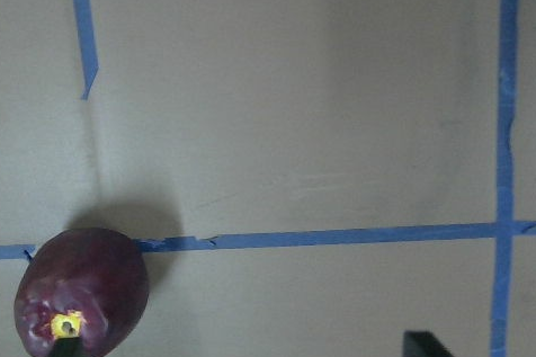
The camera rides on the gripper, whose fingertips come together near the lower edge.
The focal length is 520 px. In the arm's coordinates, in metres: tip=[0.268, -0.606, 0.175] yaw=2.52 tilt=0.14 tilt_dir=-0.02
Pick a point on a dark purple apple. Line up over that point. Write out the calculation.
Dark purple apple: pixel (85, 283)
Going straight down, the gripper lands at: (252, 202)
Offset right in the picture ≈ -0.088 m
Offset up in the picture ≈ -0.028 m
Picture right, in the arm's axes = (cos(yaw), sin(yaw)) = (cos(2.52), sin(2.52)) = (-0.813, 0.582)
Picture up, in the arm's axes = (-sin(yaw), cos(yaw)) = (-0.582, -0.813)
Move = offset right · picture right + offset up · picture up = -0.088 · (-0.813, 0.582) + (-0.028) · (-0.582, -0.813) = (0.088, -0.028) m
Target = tip + move = (0.268, -0.606) + (0.088, -0.028) = (0.356, -0.634) m
Length of the move = √(0.088² + (-0.028)²) = 0.092 m
Lined up to begin with (within 0.02 m)? 0.092 ≥ 0.02, so no
